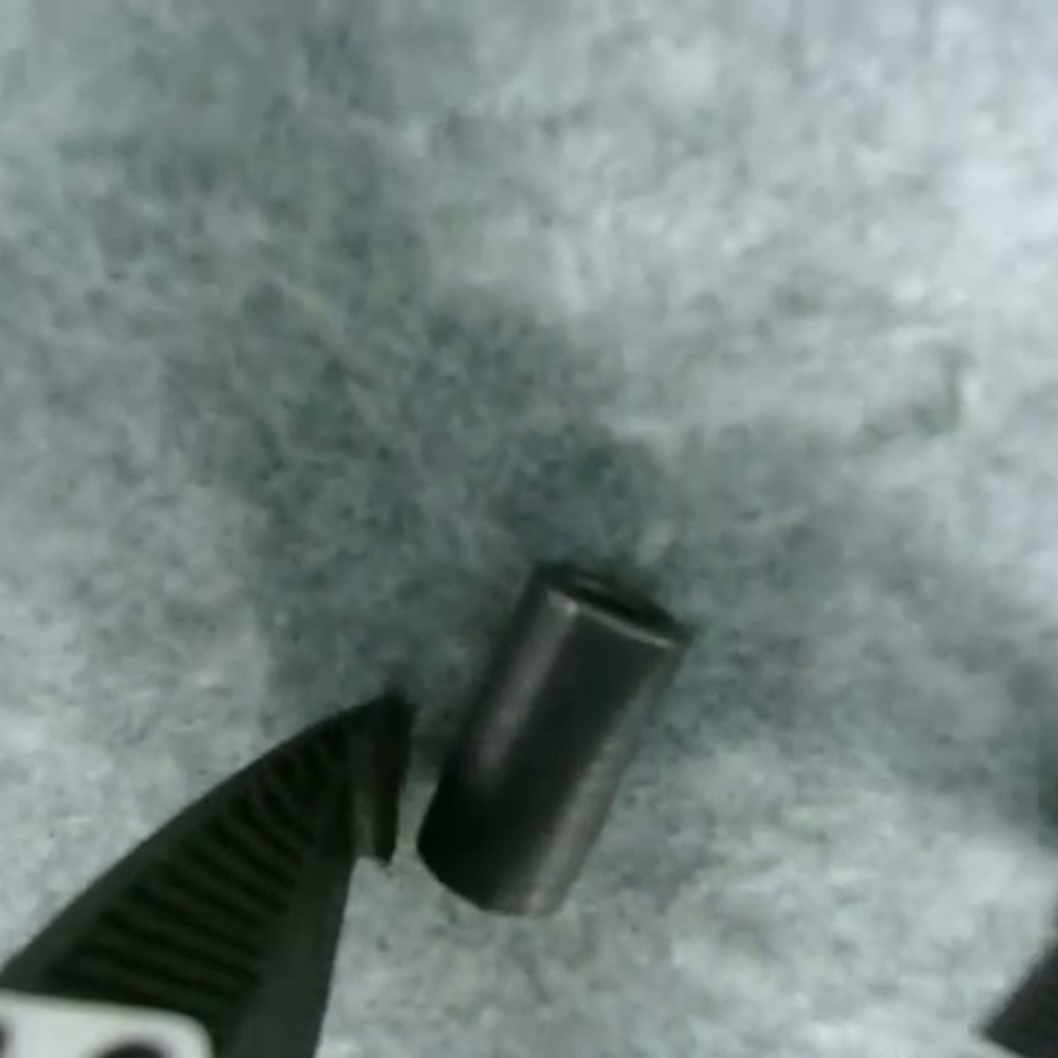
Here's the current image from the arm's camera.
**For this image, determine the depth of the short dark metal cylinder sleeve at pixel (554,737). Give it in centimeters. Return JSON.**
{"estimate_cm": 10.3}

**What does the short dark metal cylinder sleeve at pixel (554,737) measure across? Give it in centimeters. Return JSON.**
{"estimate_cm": 1.8}

